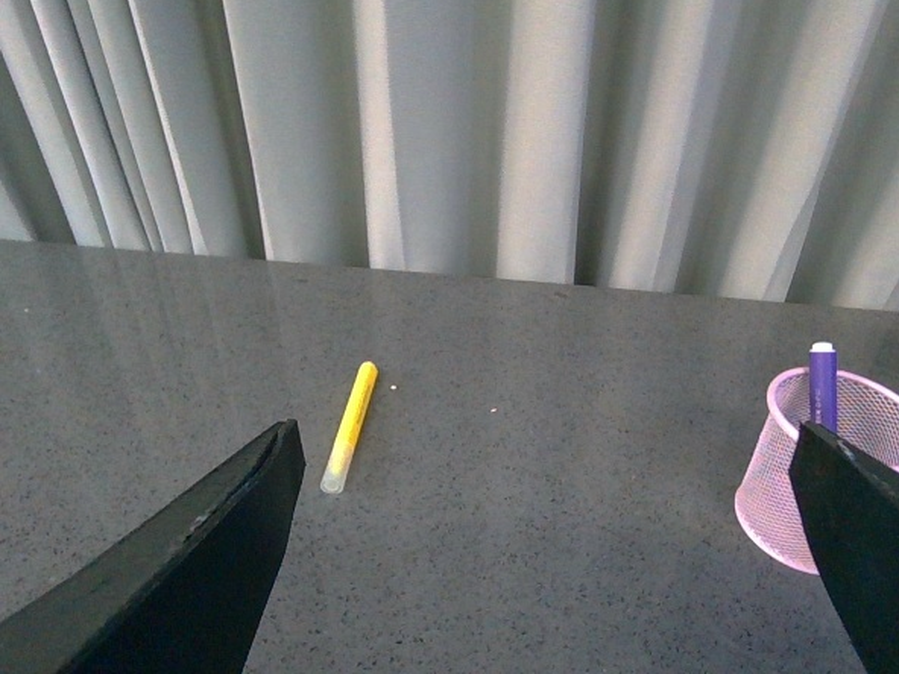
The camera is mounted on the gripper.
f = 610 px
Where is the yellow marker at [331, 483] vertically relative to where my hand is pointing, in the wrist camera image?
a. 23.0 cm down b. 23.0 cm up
a.
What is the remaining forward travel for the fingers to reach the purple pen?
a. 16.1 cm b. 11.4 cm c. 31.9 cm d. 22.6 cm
d.
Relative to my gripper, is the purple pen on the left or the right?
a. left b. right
b.
